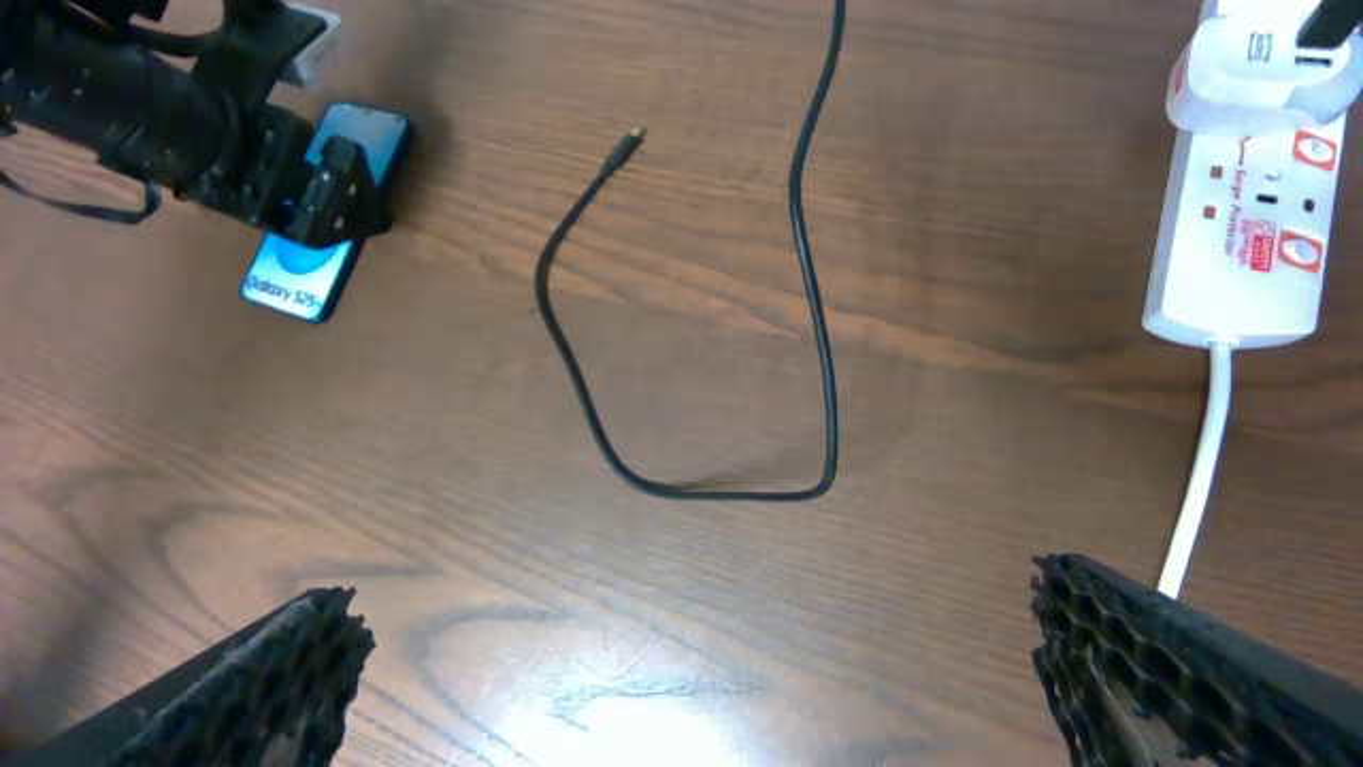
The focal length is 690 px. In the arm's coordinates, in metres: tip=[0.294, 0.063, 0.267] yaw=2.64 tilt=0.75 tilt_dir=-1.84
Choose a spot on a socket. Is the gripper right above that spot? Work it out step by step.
Socket: at (1249, 214)
Going straight down, the gripper lands at: (789, 603)
Offset right in the picture ≈ 0.227 m
Offset up in the picture ≈ 0.178 m
Picture right, in the arm's axes = (cos(yaw), sin(yaw)) = (cos(2.64), sin(2.64)) = (-0.877, 0.481)
Picture up, in the arm's axes = (-sin(yaw), cos(yaw)) = (-0.481, -0.877)
Move = offset right × picture right + offset up × picture up = 0.227 × (-0.877, 0.481) + 0.178 × (-0.481, -0.877) = (-0.285, -0.047) m
Target = tip + move = (0.294, 0.063) + (-0.285, -0.047) = (0.009, 0.016) m
Length of the move = √((-0.285)² + (-0.047)²) = 0.289 m
Lined up (within 0.02 m)? 0.289 ≥ 0.02, so no
